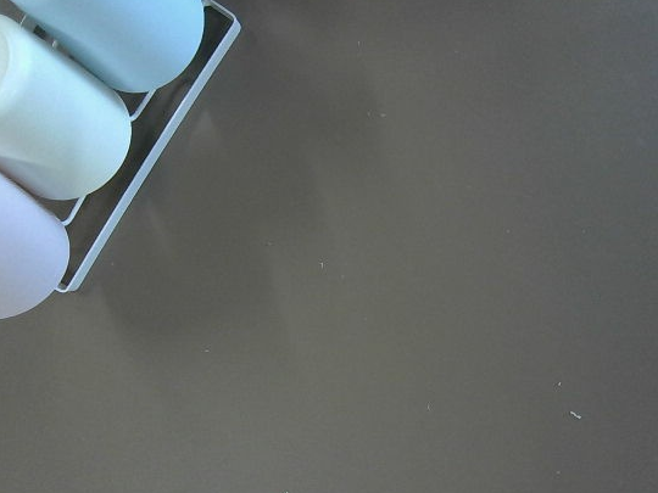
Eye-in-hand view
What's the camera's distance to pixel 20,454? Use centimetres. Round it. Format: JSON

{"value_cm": 41}

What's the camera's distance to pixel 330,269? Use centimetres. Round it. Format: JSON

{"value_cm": 39}

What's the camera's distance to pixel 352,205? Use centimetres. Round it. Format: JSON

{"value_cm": 39}

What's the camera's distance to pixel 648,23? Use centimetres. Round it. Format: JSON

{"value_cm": 38}

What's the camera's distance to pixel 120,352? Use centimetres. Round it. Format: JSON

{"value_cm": 40}

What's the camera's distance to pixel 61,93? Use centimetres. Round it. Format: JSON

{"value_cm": 27}

